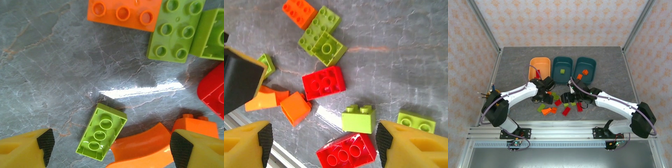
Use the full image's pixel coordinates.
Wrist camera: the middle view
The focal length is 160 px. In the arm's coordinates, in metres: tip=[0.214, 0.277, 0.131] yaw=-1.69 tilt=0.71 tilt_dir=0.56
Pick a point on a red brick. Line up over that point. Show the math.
Red brick: pixel (347, 153)
Where the gripper would land: (364, 106)
Gap right in the image ≈ -0.021 m
Gap up in the image ≈ -0.056 m
Image right, in the arm's axes = (cos(yaw), sin(yaw)) = (cos(-1.69), sin(-1.69)) = (-0.119, -0.993)
Image up, in the arm's axes = (-sin(yaw), cos(yaw)) = (0.993, -0.119)
Move = gap right × image right + gap up × image up = -0.021 × (-0.119, -0.993) + (-0.056) × (0.993, -0.119) = (-0.053, 0.028) m
New position = tip + move = (0.214, 0.277) + (-0.053, 0.028) = (0.161, 0.305) m
Length of the move = √((-0.053)² + 0.028²) = 0.060 m
Lined up before moving (within 0.02 m)? 0.060 ≥ 0.02, so no
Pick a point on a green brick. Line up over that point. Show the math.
Green brick: pixel (358, 119)
Where the gripper would land: (364, 106)
Gap right in the image ≈ -0.005 m
Gap up in the image ≈ -0.013 m
Image right, in the arm's axes = (cos(yaw), sin(yaw)) = (cos(-1.69), sin(-1.69)) = (-0.119, -0.993)
Image up, in the arm's axes = (-sin(yaw), cos(yaw)) = (0.993, -0.119)
Move = gap right × image right + gap up × image up = -0.005 × (-0.119, -0.993) + (-0.013) × (0.993, -0.119) = (-0.012, 0.007) m
New position = tip + move = (0.214, 0.277) + (-0.012, 0.007) = (0.202, 0.284) m
Length of the move = √((-0.012)² + 0.007²) = 0.014 m
Lined up before moving (within 0.02 m)? 0.014 < 0.02, so yes
